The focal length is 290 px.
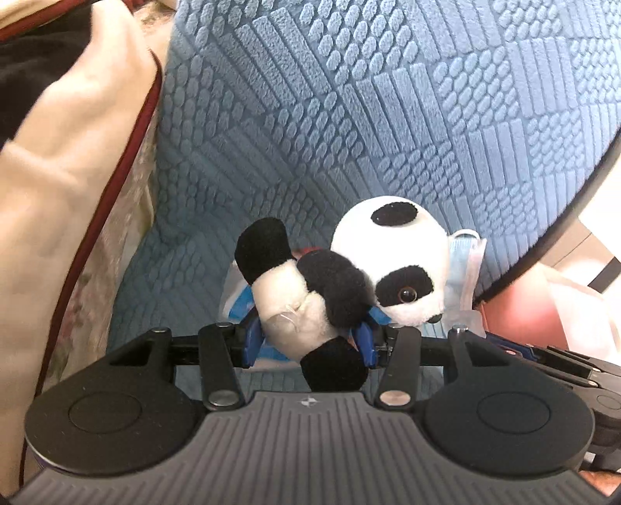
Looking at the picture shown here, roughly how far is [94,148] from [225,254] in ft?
0.51

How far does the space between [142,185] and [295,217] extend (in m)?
0.13

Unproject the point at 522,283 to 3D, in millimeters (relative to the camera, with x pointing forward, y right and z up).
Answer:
(254, 226, -41)

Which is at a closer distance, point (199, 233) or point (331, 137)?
point (331, 137)

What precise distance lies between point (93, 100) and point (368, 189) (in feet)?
0.67

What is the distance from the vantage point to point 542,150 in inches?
6.82

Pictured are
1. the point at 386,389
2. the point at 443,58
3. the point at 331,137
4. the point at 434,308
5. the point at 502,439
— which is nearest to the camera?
the point at 502,439

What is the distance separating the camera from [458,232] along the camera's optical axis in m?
0.25

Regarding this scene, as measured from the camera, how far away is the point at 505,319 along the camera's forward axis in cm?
26.3

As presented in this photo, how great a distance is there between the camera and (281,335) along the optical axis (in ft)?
0.39

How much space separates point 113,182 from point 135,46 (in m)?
0.09

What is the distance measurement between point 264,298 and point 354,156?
13.2 centimetres

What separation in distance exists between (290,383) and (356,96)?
21.3 cm

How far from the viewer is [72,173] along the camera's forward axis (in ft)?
0.34

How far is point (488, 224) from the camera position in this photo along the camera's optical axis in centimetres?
23.5

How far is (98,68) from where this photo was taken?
0.362ft

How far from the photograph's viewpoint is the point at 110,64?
0.382 feet

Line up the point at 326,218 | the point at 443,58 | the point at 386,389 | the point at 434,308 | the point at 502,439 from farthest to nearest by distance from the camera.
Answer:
1. the point at 326,218
2. the point at 443,58
3. the point at 434,308
4. the point at 386,389
5. the point at 502,439

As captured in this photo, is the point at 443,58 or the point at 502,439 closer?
the point at 502,439

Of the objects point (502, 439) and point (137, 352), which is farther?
point (137, 352)

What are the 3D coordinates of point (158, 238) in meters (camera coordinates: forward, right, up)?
(0.235, -0.137, 0.006)

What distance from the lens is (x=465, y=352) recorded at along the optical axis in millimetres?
76

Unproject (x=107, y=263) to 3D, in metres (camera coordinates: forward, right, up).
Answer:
(0.155, -0.134, -0.011)
